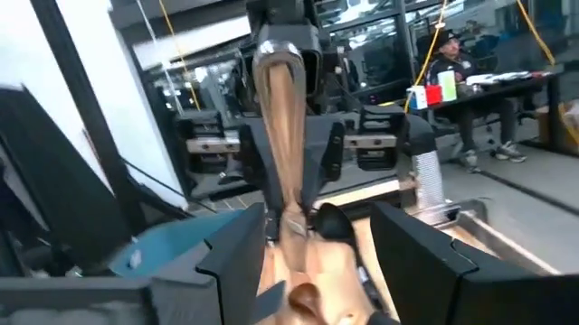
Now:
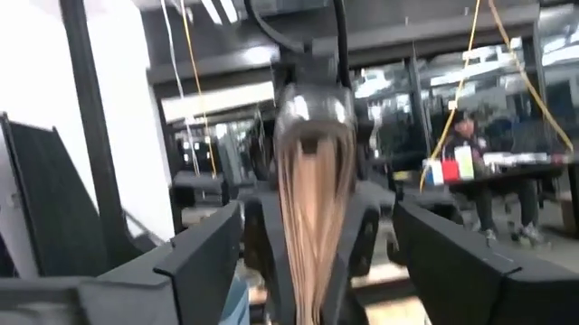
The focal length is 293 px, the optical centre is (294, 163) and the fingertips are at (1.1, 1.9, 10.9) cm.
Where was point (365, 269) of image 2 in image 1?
[336, 173]
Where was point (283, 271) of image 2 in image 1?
[272, 173]
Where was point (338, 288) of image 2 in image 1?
[313, 180]
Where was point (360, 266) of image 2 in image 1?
[332, 171]
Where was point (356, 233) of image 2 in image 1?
[327, 142]
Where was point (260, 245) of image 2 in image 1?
[253, 160]
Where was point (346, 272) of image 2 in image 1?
[318, 170]
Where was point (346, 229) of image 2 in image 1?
[318, 139]
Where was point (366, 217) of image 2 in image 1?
[334, 129]
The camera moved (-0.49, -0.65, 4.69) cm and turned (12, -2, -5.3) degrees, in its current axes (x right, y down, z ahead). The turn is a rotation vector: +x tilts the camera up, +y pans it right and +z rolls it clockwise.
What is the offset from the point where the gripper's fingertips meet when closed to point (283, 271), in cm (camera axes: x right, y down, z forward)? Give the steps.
In image 1: (272, 173)
Lens distortion: small
Without the rotation = (272, 173) rotated by (-12, 2, 5.3) degrees = (278, 234)
Shift in y = 234 - 271 = -37 px
Pixels from centre = 234 - 163 = 71 px
Depth = (focal length * move down - pixels from centre * move ahead) / shift = (293 * (-0.65) - 71 * 4.69) / (-37) = (-190.45 - 332.99) / (-37) = -523.44 / (-37) = 14.1 cm
Right of the camera = (x - centre x) * depth / focal length = (283 - 294) * 14.1 / 293 = -0.5 cm
Down from the camera = (y - centre y) * depth / focal length = (271 - 163) * 14.1 / 293 = 5.2 cm
Offset = (right, down, depth) - fingertips = (-0.5, 5.2, 14.1) - (1.1, 1.9, 10.9) = (-1.6, 3.3, 3.2) cm
Would the fingertips close on that exact spot? no
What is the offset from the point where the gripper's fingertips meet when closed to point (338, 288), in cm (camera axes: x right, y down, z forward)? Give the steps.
In image 1: (313, 180)
Lens distortion: small
Without the rotation = (313, 180) rotated by (-12, 2, 5.3) degrees = (320, 246)
Shift in y = 246 - 288 = -42 px
Pixels from centre = 246 - 163 = 83 px
Depth = (focal length * move down - pixels from centre * move ahead) / shift = (293 * (-0.65) - 83 * 4.69) / (-42) = (-190.45 - 389.27) / (-42) = -579.72 / (-42) = 13.8 cm
Right of the camera = (x - centre x) * depth / focal length = (338 - 294) * 13.8 / 293 = 2.1 cm
Down from the camera = (y - centre y) * depth / focal length = (288 - 163) * 13.8 / 293 = 5.9 cm
Offset = (right, down, depth) - fingertips = (2.1, 5.9, 13.8) - (1.1, 1.9, 10.9) = (1.0, 4.0, 2.9) cm
Would the fingertips close on that exact spot? no
